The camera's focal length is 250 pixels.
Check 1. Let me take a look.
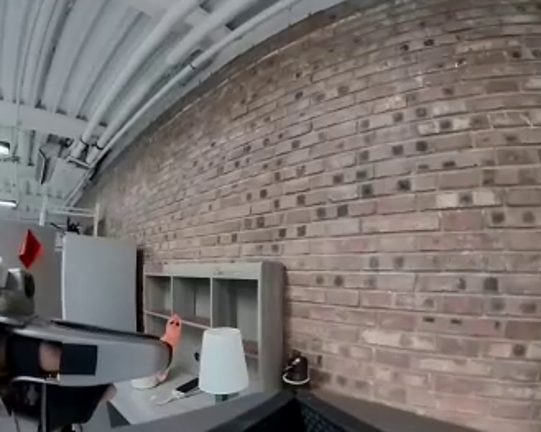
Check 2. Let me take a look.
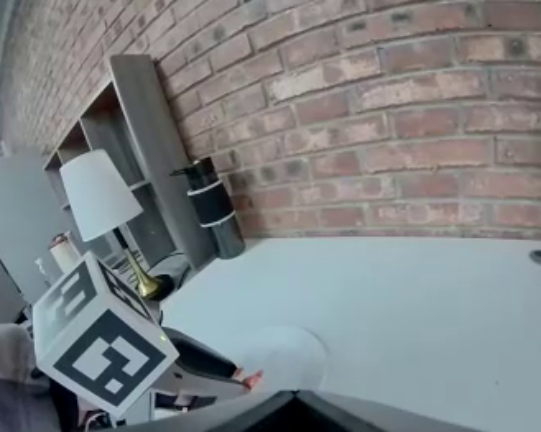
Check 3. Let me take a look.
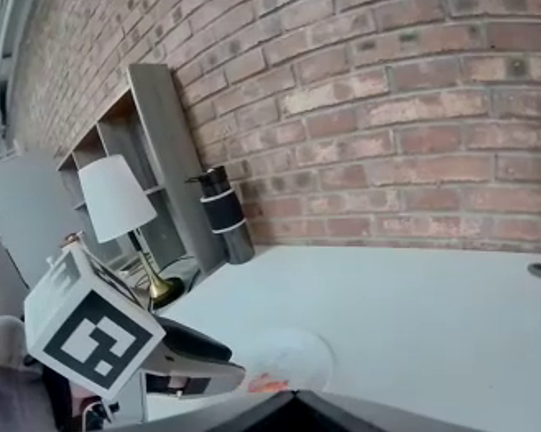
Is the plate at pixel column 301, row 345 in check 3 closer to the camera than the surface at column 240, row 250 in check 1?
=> Yes.
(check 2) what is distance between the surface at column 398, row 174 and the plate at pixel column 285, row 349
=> 0.380 metres.
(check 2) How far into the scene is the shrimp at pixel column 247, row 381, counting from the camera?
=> 0.224 metres.
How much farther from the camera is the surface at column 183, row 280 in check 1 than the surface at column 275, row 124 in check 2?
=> 0.613 metres.
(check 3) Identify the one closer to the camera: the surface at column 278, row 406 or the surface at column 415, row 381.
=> The surface at column 278, row 406.
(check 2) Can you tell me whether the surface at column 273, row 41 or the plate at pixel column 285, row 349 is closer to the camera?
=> The plate at pixel column 285, row 349.
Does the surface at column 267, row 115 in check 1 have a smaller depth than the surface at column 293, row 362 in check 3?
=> No.
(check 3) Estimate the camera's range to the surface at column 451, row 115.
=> 0.380 metres.
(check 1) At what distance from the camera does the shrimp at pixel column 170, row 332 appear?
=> 0.170 metres.
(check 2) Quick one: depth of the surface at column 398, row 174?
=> 0.453 metres.
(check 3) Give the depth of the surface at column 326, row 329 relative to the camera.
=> 0.339 metres.
